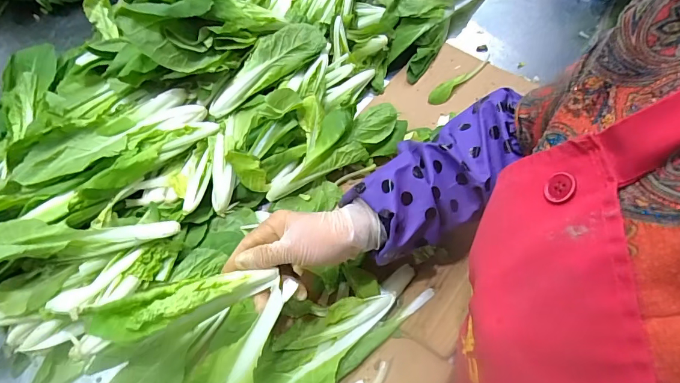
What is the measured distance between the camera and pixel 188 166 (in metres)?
0.463

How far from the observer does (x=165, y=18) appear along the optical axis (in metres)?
0.422

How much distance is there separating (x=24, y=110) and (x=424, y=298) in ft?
1.858

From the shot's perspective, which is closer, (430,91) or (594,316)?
(594,316)

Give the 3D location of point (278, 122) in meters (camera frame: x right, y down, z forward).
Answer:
(-0.078, -0.087, 0.499)

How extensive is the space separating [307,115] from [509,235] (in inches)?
12.50

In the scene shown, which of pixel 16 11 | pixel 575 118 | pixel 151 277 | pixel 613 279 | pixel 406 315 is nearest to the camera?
pixel 613 279

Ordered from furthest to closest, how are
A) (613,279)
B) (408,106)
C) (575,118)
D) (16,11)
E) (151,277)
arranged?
1. (16,11)
2. (408,106)
3. (151,277)
4. (575,118)
5. (613,279)

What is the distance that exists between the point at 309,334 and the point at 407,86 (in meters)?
0.376

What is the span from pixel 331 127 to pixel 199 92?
16.9cm

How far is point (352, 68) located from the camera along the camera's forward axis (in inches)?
22.75

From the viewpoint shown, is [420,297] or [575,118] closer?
[575,118]

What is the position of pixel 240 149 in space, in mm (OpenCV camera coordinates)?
(-124, -53, 494)

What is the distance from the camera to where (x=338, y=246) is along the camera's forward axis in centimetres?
37.2

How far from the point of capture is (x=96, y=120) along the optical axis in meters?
0.458

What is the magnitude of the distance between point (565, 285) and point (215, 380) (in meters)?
0.309

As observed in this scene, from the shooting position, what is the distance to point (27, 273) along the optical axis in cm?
38.2

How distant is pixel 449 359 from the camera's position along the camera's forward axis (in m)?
0.406

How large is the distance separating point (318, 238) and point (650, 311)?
0.797 feet

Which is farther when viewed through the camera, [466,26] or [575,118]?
[466,26]

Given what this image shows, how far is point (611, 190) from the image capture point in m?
0.215

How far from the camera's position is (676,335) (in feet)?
0.575

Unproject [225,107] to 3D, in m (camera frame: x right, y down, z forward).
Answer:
(-0.148, -0.109, 0.507)
